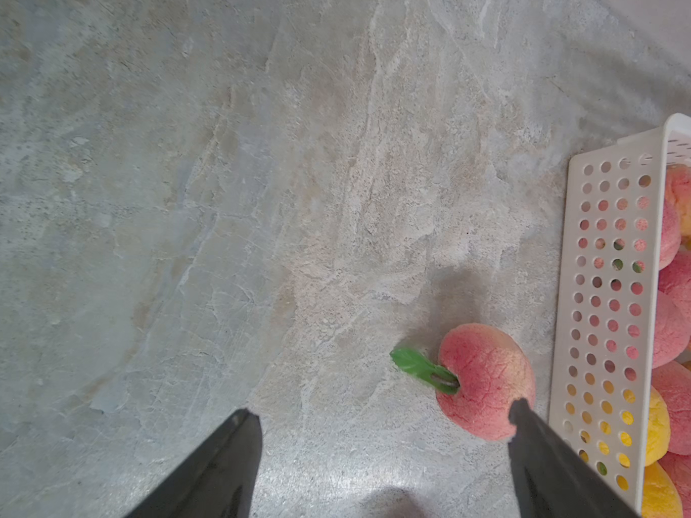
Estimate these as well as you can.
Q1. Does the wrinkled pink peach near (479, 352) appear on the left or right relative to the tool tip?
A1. right

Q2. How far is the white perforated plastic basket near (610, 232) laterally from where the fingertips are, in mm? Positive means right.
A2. +174

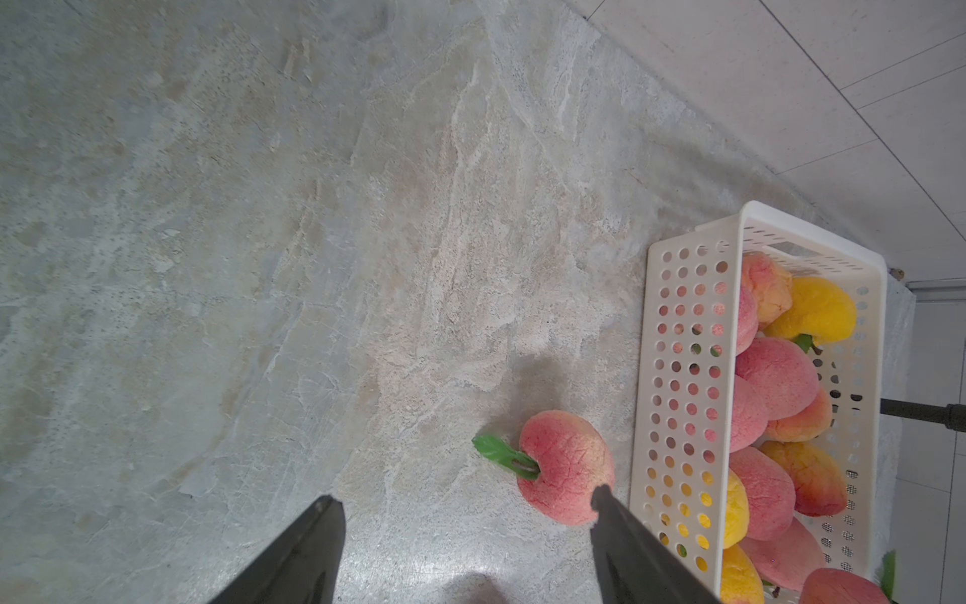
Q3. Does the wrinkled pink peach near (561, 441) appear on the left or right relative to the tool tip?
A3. right

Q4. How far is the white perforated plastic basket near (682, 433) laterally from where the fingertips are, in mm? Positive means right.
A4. +166

